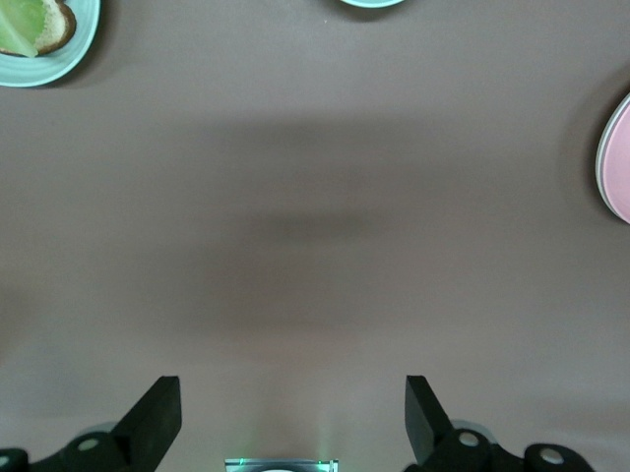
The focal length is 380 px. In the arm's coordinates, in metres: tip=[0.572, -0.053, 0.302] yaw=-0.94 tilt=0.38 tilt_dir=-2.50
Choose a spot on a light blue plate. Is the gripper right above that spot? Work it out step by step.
Light blue plate: pixel (18, 71)
Where the gripper would land: (306, 175)
Gap right in the image ~ -0.283 m
Gap up in the image ~ 0.116 m
Image right, in the arm's axes = (cos(yaw), sin(yaw)) = (cos(-0.94), sin(-0.94)) = (0.590, -0.808)
Image up, in the arm's axes = (-sin(yaw), cos(yaw)) = (0.808, 0.590)
Move = gap right * image right + gap up * image up = -0.283 * (0.590, -0.808) + 0.116 * (0.808, 0.590) = (-0.073, 0.297) m
Goal = tip + move = (0.572, -0.053) + (-0.073, 0.297) = (0.499, 0.244) m
Distance to move = sqrt((-0.073)**2 + 0.297**2) = 0.306 m
Lined up (within 0.02 m)? 0.306 >= 0.02, so no
